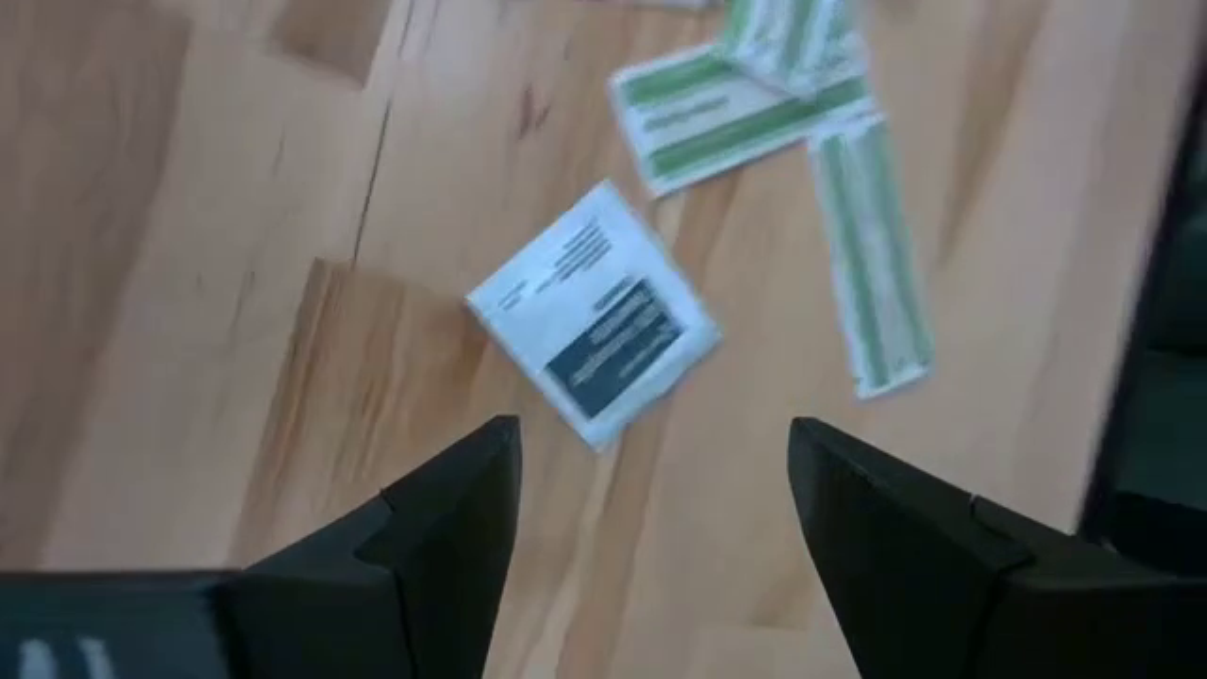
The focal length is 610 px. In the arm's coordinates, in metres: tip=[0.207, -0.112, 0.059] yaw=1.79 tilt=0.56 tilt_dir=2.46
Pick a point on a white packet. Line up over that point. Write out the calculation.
White packet: at (595, 338)
Where the gripper would land: (550, 415)
Gap right in the image ~ 0.013 m
Gap up in the image ~ 0.020 m
Image right, in the arm's axes = (cos(yaw), sin(yaw)) = (cos(1.79), sin(1.79)) = (-0.217, 0.976)
Image up, in the arm's axes = (-sin(yaw), cos(yaw)) = (-0.976, -0.217)
Move = gap right * image right + gap up * image up = 0.013 * (-0.217, 0.976) + 0.020 * (-0.976, -0.217) = (-0.022, 0.008) m
Goal = tip + move = (0.207, -0.112) + (-0.022, 0.008) = (0.185, -0.104) m
Distance to move = sqrt((-0.022)**2 + 0.008**2) = 0.023 m
Lined up to begin with (within 0.02 m)? 0.023 >= 0.02, so no
